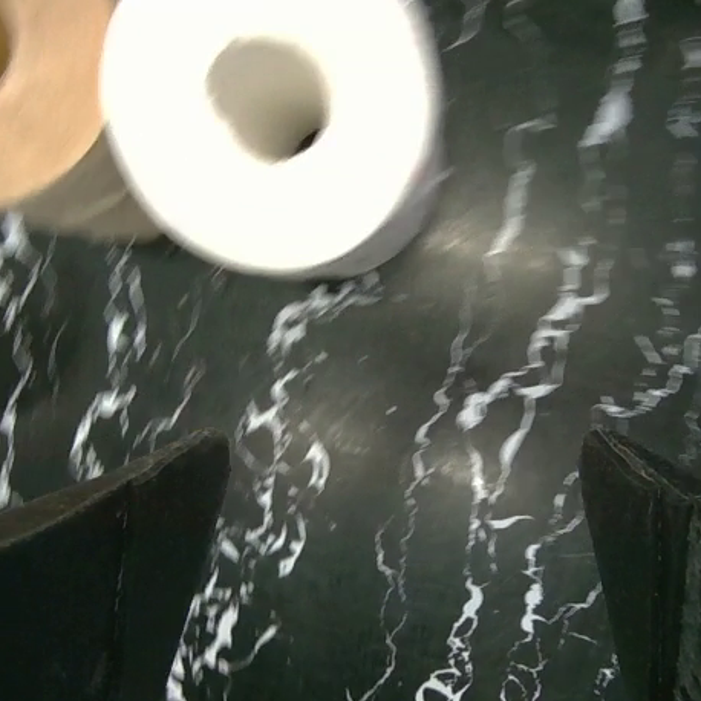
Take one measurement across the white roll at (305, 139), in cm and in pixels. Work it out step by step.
Real span ≈ 10.7 cm
Opposite edges: (109, 139), (440, 139)
Apparent span = 440 - 109 = 331 px
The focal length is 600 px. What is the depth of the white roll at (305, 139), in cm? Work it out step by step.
Distance = focal length × real span / apparent span = 600 × 10.7 / 331 = 19.4 cm
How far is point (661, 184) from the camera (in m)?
0.31
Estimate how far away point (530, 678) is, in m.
0.34
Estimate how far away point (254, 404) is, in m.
0.32
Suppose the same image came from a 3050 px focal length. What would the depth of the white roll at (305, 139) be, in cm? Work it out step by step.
Distance = focal length × real span / apparent span = 3050 × 10.7 / 331 = 98.6 cm
